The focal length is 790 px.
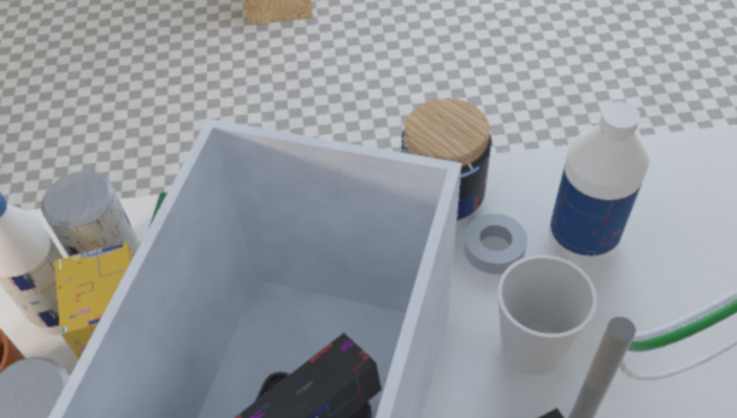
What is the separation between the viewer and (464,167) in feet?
2.487

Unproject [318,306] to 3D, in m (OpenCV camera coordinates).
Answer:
(-0.049, 0.094, 0.762)

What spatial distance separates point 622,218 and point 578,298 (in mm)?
101

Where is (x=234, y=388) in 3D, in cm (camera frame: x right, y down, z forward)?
(-12.2, 16.4, 71.2)

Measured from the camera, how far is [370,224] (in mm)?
657

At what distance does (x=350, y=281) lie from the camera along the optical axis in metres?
0.737

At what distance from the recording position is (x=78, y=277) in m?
0.652

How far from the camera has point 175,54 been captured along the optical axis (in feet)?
7.259

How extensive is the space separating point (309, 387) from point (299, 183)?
0.162 metres

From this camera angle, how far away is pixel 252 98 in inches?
82.40

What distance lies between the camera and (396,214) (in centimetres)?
63.7

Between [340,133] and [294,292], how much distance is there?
1258mm

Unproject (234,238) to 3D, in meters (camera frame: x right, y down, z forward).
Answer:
(-0.120, 0.026, 0.703)

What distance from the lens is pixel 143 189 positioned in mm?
1917

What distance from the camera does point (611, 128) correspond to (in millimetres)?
665
